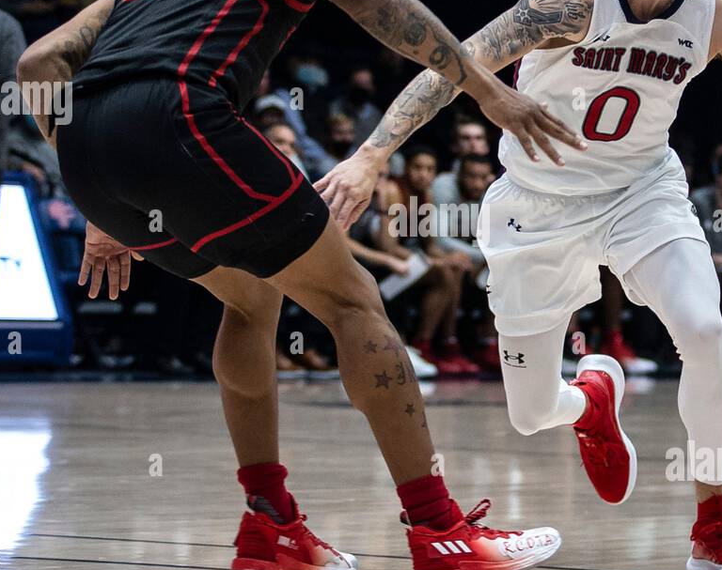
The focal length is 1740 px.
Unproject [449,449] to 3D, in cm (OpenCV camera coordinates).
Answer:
(38, 70, 735)

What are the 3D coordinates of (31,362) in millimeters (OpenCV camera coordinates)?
(-2080, 487, 11080)

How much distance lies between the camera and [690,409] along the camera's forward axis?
4474 millimetres

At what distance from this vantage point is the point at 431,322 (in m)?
12.0

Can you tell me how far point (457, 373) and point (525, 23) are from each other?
802 centimetres

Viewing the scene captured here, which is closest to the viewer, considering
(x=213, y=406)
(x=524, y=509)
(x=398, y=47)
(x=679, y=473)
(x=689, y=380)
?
(x=398, y=47)

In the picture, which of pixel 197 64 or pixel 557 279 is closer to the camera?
pixel 197 64

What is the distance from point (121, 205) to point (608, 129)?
146cm

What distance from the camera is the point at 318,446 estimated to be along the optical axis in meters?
7.39

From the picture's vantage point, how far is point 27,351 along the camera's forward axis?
11.0 metres

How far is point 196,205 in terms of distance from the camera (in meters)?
3.75

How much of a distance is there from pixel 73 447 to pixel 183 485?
122 cm

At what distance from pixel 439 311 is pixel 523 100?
8415 mm

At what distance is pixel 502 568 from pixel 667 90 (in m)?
1.47

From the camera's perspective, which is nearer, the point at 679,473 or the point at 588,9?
the point at 588,9

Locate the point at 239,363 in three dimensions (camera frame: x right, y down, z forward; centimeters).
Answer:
(-29, 19, 422)

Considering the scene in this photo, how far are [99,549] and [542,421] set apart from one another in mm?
1289

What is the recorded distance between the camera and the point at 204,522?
5191 mm

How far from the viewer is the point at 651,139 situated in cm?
477

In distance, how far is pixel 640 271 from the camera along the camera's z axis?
4.62m

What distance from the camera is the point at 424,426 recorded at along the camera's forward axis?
3.91 meters

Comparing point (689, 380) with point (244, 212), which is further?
point (689, 380)

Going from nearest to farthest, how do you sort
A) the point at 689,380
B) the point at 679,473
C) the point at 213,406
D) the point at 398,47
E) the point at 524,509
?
the point at 398,47 → the point at 689,380 → the point at 524,509 → the point at 679,473 → the point at 213,406
